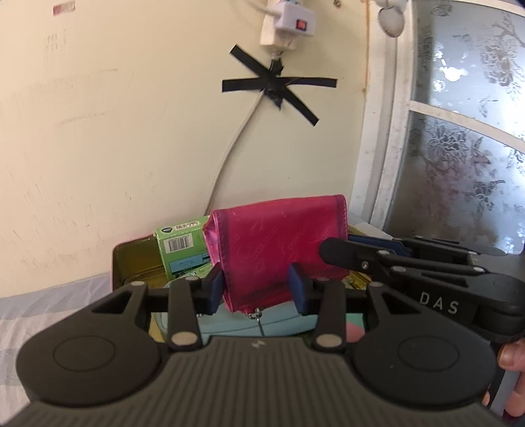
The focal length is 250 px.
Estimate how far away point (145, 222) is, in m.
0.319
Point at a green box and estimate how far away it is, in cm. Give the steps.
Pixel: (183, 249)
Opposite edges: (180, 223), (192, 268)
Apparent span = sqrt((192 - 180)^2 + (268 - 223)^2) = 47 px
Actual span: about 5.8 cm
Distance from the camera = focal length * actual span / apparent span = 250 * 5.8 / 47 = 30.9 cm
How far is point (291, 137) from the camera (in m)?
0.392
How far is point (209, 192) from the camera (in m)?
0.357
